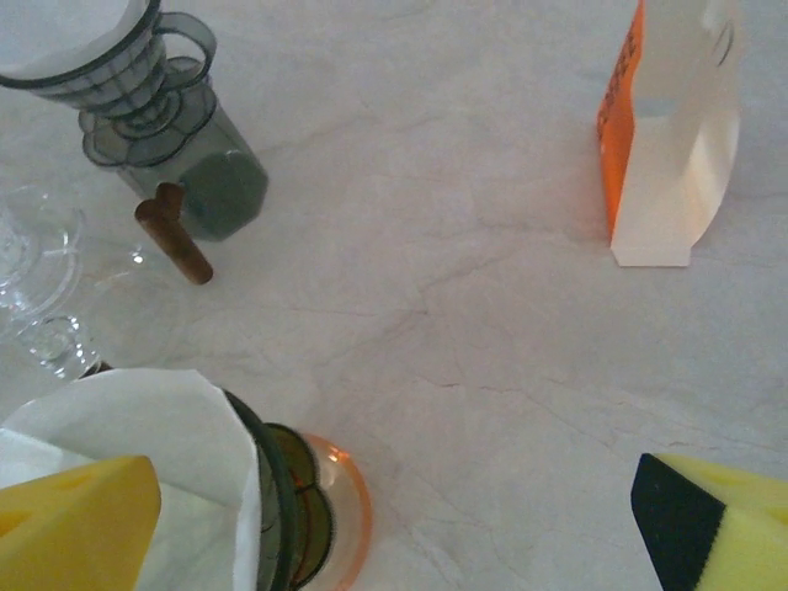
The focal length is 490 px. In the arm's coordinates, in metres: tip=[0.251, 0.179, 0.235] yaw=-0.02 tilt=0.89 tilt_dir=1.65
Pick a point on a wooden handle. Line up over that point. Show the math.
Wooden handle: pixel (176, 238)
Spot straight below the gripper: (440, 503)
Error right in the image: about -0.161 m
Error up in the image: about 0.160 m
Image right, in the arm's axes = (cos(yaw), sin(yaw)) = (cos(-0.02), sin(-0.02)) = (1.000, -0.020)
Image up, in the arm's axes = (-sin(yaw), cos(yaw)) = (0.020, 1.000)
Move = error right * image right + error up * image up = -0.161 * (1.000, -0.020) + 0.160 * (0.020, 1.000) = (-0.158, 0.163) m
Goal = tip + move = (0.251, 0.179) + (-0.158, 0.163) = (0.093, 0.342) m
Length of the move = sqrt((-0.158)^2 + 0.163^2) = 0.227 m
Lined up to begin with (within 0.02 m)? 0.227 >= 0.02, so no
